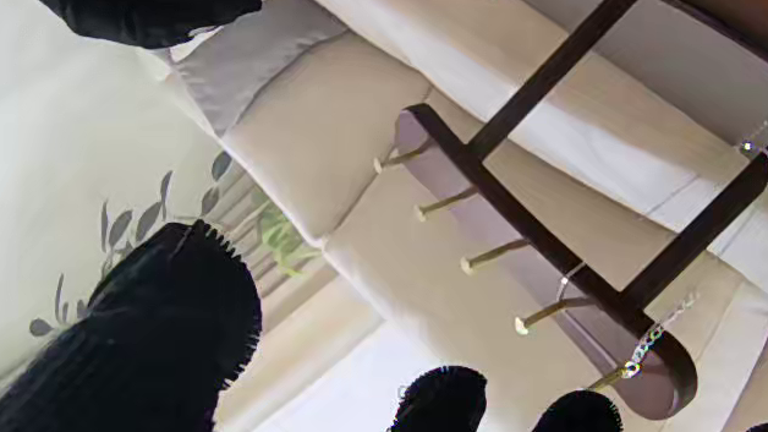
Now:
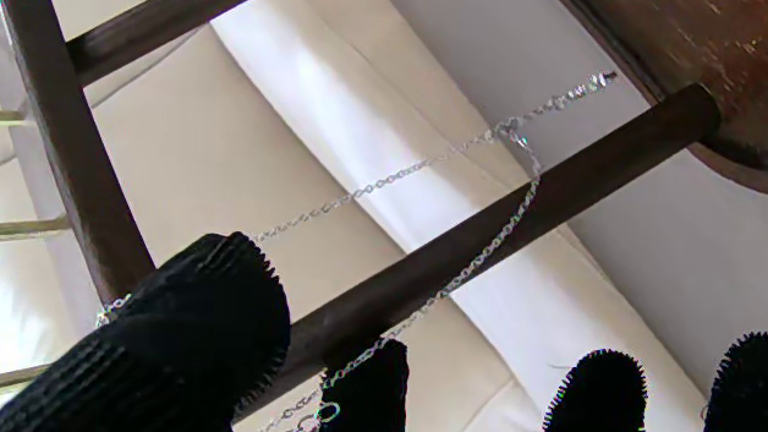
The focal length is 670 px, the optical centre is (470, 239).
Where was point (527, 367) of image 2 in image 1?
[755, 270]
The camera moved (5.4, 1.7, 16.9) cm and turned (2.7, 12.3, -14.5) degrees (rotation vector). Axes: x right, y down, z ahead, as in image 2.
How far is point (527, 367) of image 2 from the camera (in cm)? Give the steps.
Same point in image 1: (755, 270)
Lens distortion: small
Corrected for the turn = (755, 270) rotated by (-2.7, -12.3, 14.5) degrees = (580, 348)
Disparity in x = 580 − 527 = 53 px
Pixels from centre = 580 − 470 = 110 px
Depth = (focal length × move right − pixels from centre × move ahead) ÷ disparity = (670 × 5.4 − 110 × 16.9) ÷ 53 = (3618 − 1859) ÷ 53 = 1759 ÷ 53 = 33.2 cm
